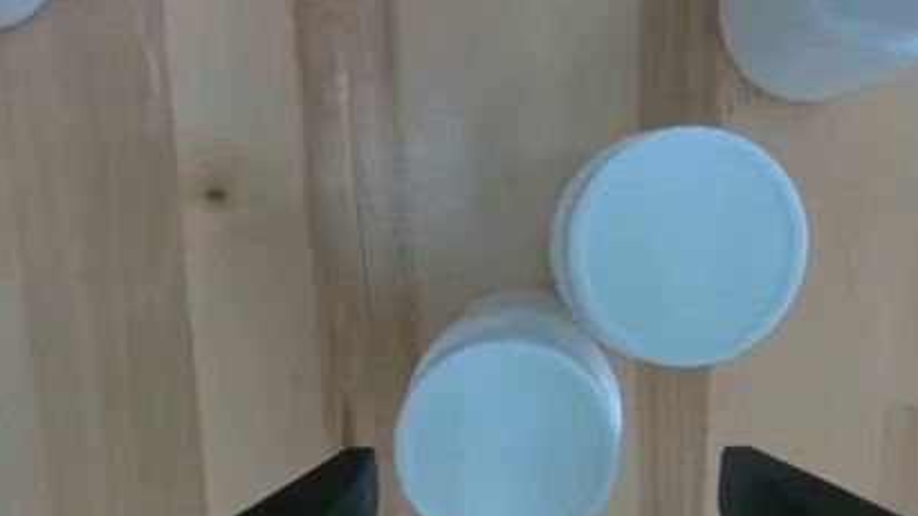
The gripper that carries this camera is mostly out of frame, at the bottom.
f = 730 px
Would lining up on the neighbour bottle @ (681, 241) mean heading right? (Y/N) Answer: Y
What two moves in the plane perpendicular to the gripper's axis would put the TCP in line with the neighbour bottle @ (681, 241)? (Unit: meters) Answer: right: 0.017m, up: 0.035m
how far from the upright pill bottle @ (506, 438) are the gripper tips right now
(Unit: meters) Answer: 0.011m
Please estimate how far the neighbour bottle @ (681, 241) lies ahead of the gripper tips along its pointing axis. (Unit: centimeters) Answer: 0.9cm
